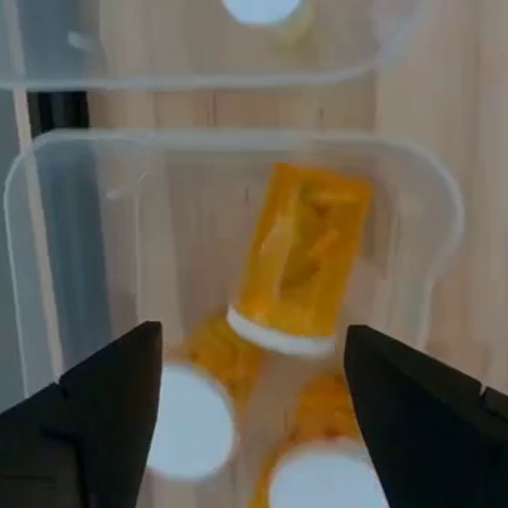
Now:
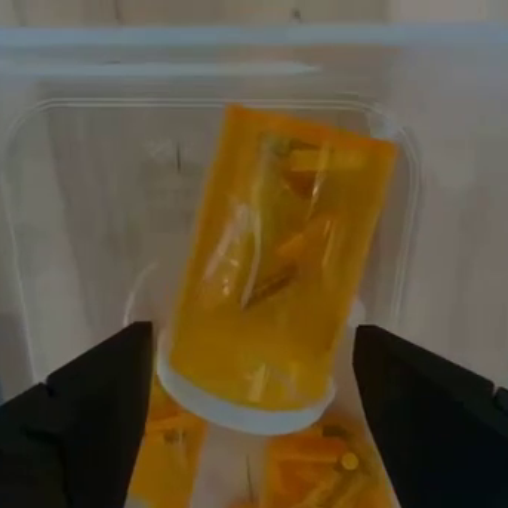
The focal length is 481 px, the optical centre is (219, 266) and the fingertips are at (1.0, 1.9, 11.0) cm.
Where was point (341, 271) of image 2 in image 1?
[342, 259]
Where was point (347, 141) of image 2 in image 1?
[348, 185]
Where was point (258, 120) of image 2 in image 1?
[294, 172]
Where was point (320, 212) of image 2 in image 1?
[330, 227]
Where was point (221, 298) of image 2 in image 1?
[270, 273]
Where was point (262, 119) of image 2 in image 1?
[297, 171]
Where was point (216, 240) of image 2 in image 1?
[267, 237]
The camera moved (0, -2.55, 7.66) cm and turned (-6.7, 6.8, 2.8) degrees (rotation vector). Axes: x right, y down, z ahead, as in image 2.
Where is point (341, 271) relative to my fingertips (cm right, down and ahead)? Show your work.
Same point in image 1: (342, 259)
Lens distortion: small
Corrected for the turn = (342, 259) rotated by (6.7, -6.8, -2.8) degrees = (282, 199)
Shift in y = 199 - 271 = -72 px
Pixels from centre = 199 - 266 = -67 px
Depth = (focal length * move down - pixels from centre * move ahead) / shift = (481 * (-2.55) - (-67) * 7.66) / (-72) = (-1226.55 - (-513.22)) / (-72) = -713.33 / (-72) = 9.9 cm
Right of the camera = (x - centre x) * depth / focal length = (341 - 219) * 9.9 / 481 = 2.5 cm
Down from the camera = (y - centre y) * depth / focal length = (271 - 266) * 9.9 / 481 = 0.1 cm
From the fingertips = (right, down, depth) - fingertips = (2.5, 0.1, 9.9) - (1.0, 1.9, 11.0) = (1.5, -1.8, -1.1) cm
If I closed now, would that point be between the fingertips? no
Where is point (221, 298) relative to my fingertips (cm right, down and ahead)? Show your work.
Same point in image 1: (270, 273)
Lens distortion: small
Corrected for the turn = (270, 273) rotated by (6.7, -6.8, -2.8) degrees = (212, 216)
Shift in y = 216 - 298 = -82 px
Pixels from centre = 216 - 266 = -50 px
Depth = (focal length * move down - pixels from centre * move ahead) / shift = (481 * (-2.55) - (-50) * 7.66) / (-82) = (-1226.55 - (-383)) / (-82) = -843.55 / (-82) = 10.3 cm
Right of the camera = (x - centre x) * depth / focal length = (221 - 219) * 10.3 / 481 = 0.0 cm
Down from the camera = (y - centre y) * depth / focal length = (298 - 266) * 10.3 / 481 = 0.7 cm
From the fingertips = (right, down, depth) - fingertips = (0.0, 0.7, 10.3) - (1.0, 1.9, 11.0) = (-1.0, -1.2, -0.7) cm
If I closed now, would that point be between the fingertips? maybe
